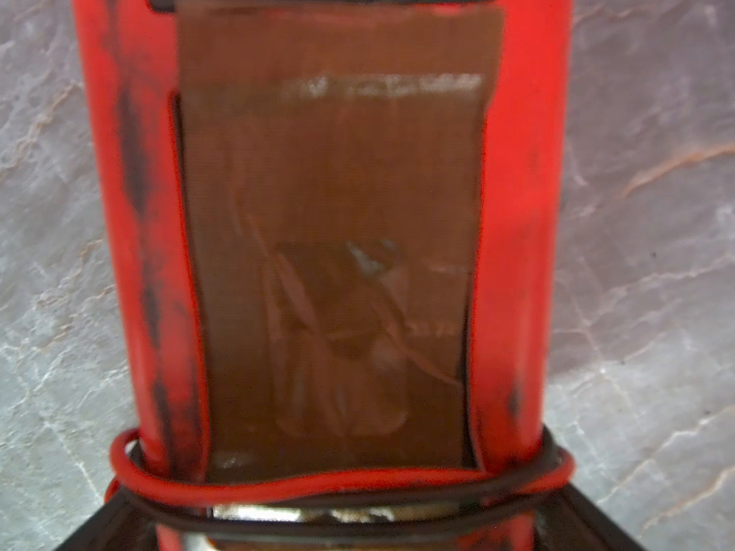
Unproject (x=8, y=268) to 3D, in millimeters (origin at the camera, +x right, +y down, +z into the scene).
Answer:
(-110, -2, 97)

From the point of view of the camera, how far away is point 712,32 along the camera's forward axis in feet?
0.291

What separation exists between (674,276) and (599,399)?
1.54 inches

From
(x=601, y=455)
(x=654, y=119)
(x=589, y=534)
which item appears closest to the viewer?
(x=589, y=534)

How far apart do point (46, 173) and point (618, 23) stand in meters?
0.155

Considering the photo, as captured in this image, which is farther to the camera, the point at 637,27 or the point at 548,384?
the point at 548,384

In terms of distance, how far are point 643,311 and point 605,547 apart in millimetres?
64

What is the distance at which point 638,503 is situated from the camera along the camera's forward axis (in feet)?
0.389

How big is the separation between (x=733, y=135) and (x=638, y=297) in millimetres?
43

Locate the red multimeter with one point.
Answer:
(332, 216)

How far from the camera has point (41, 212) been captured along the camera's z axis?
0.093m

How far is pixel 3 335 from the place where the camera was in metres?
0.101

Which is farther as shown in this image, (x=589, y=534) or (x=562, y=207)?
(x=562, y=207)

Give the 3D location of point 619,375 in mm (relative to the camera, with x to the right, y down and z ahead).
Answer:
(75, 28, 108)

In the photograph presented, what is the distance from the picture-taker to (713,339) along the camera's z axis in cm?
10.6

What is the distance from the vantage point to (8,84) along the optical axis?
0.086m

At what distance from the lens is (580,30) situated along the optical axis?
0.088 metres

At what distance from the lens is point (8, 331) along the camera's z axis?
0.332ft
